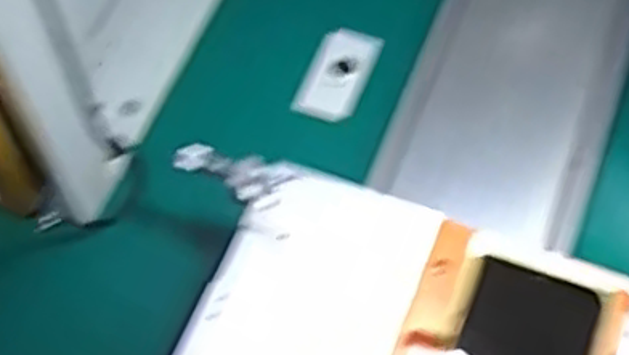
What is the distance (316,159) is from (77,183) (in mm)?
171

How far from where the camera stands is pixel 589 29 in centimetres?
68.1

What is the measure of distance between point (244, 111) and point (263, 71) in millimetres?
37

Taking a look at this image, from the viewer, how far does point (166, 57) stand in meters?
0.77

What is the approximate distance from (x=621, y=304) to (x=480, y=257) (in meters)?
0.08

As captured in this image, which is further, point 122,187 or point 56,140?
point 122,187

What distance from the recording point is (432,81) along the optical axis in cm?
66.2

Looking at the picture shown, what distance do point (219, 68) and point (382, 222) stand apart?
212mm

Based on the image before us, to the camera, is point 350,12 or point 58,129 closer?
point 58,129

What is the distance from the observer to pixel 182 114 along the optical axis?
0.73 meters

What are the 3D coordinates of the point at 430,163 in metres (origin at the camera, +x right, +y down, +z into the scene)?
(0.075, -0.009, 0.636)

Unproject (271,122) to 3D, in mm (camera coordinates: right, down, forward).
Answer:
(-31, -40, 729)

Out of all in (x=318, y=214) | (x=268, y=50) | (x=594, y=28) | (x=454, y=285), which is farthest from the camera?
(x=268, y=50)

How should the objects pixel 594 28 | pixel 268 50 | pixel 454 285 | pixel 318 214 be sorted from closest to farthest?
pixel 454 285, pixel 318 214, pixel 594 28, pixel 268 50

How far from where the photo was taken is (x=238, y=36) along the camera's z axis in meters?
0.76

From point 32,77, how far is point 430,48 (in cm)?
26.2

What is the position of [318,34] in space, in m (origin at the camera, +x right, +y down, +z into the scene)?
(0.003, -0.110, 0.762)

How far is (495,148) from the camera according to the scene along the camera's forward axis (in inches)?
25.20

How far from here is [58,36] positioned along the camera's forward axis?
1.999 ft

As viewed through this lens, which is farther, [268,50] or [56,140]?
[268,50]

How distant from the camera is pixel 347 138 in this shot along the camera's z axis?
0.73 metres

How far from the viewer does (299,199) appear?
0.59 metres

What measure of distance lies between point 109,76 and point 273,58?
0.409 feet
